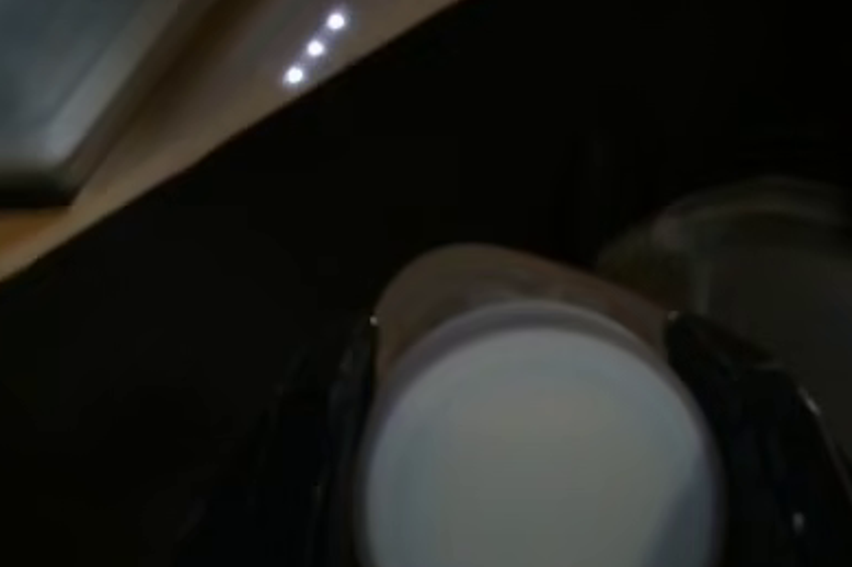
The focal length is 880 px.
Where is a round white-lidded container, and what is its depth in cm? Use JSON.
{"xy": [542, 502], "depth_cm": 8.3}
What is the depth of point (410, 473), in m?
0.083
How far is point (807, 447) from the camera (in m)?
0.079
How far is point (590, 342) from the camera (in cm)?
8.6
